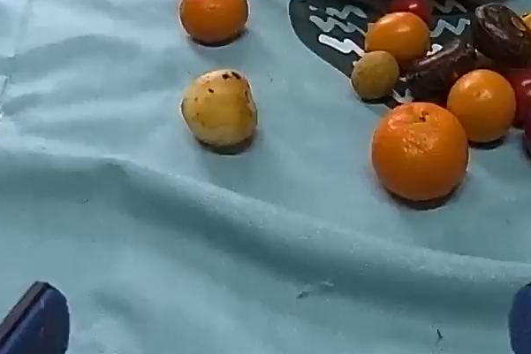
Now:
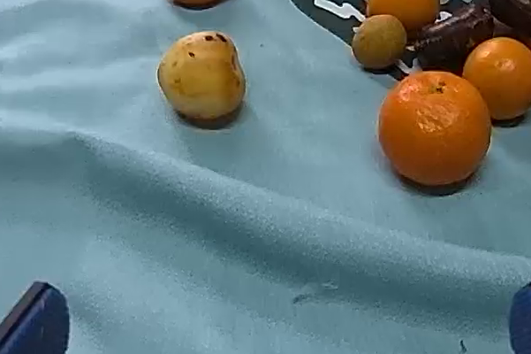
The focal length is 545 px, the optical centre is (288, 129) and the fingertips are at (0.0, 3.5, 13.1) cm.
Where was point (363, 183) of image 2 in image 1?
[358, 199]
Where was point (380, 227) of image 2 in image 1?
[370, 236]
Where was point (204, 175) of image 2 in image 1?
[223, 194]
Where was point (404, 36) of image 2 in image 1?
[397, 70]
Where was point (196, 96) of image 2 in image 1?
[215, 126]
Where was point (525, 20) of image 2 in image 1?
[503, 53]
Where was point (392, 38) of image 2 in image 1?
[386, 72]
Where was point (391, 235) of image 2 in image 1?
[379, 243]
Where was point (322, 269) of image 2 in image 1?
[320, 271]
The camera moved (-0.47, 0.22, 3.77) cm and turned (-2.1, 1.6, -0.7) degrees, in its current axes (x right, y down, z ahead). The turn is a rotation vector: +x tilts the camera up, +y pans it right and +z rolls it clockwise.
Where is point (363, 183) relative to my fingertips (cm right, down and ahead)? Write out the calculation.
In image 1: (358, 199)
Lens distortion: small
With the camera's turn undone = (358, 199) rotated by (2.1, -1.6, 0.7) degrees = (342, 179)
Shift in x = 342 − 363 = -21 px
Pixels from centre = 342 − 288 = 54 px
Depth = (focal length × move right − pixels from centre × move ahead) ÷ shift = (545 × (-0.47) − 54 × 3.77) ÷ (-21) = (-256.15 − 203.58) ÷ (-21) = -459.73 ÷ (-21) = 21.9 cm
Right of the camera = (x − centre x) × depth ÷ focal length = (363 − 288) × 21.9 ÷ 545 = 3.0 cm
Down from the camera = (y − centre y) × depth ÷ focal length = (183 − 129) × 21.9 ÷ 545 = 2.2 cm
Offset = (right, down, depth) − fingertips = (3.0, 2.2, 21.9) − (0.0, 3.5, 13.1) = (3.0, -1.3, 8.8) cm
Between the fingers? no
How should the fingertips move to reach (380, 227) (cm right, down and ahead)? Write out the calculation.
In image 1: (370, 236)
Lens distortion: small
With the camera's turn undone = (370, 236) rotated by (2.1, -1.6, 0.7) degrees = (353, 216)
Shift in x = 353 − 380 = -27 px
Pixels from centre = 353 − 288 = 65 px
Depth = (focal length × move right − pixels from centre × move ahead) ÷ shift = (545 × (-0.47) − 65 × 3.77) ÷ (-27) = (-256.15 − 245.05) ÷ (-27) = -501.2 ÷ (-27) = 18.6 cm
Right of the camera = (x − centre x) × depth ÷ focal length = (380 − 288) × 18.6 ÷ 545 = 3.1 cm
Down from the camera = (y − centre y) × depth ÷ focal length = (227 − 129) × 18.6 ÷ 545 = 3.3 cm
Offset = (right, down, depth) − fingertips = (3.1, 3.3, 18.6) − (0.0, 3.5, 13.1) = (3.1, -0.2, 5.5) cm
Between the fingers? no
